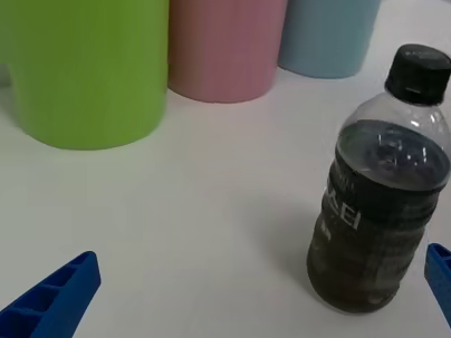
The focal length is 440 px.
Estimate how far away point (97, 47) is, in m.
0.368
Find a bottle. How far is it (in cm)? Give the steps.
Pixel: (384, 213)
Endpoints: (331, 165), (440, 193)
Size in pixels = √((440 − 331)² + (193 − 165)²) = 113 px
Physical size ≈ 6.4 cm
Depth = focal length × physical size ÷ size in pixels = 440 × 6.4 ÷ 113 = 24.9 cm
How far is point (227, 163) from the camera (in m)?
0.430
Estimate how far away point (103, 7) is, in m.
0.351
